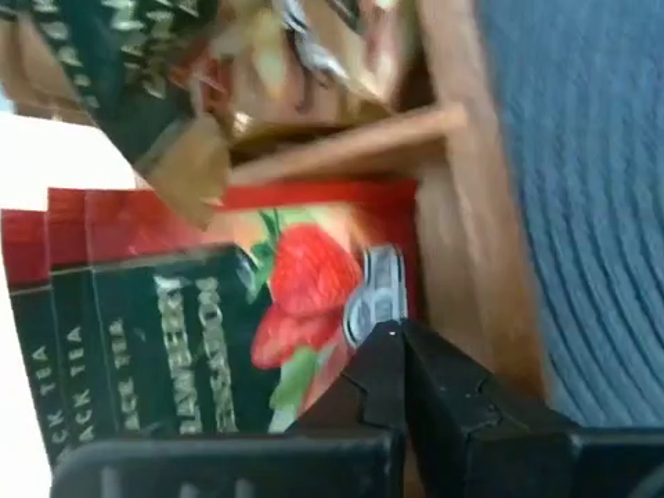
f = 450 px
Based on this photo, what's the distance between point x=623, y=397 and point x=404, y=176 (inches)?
2.9 inches
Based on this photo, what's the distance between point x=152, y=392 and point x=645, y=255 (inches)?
4.6 inches
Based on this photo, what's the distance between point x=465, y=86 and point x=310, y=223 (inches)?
1.7 inches
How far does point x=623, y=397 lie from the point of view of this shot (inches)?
4.0 inches
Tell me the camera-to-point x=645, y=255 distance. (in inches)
3.9 inches
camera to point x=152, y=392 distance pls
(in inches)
4.0 inches
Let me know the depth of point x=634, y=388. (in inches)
4.0 inches
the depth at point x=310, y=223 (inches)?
4.0 inches
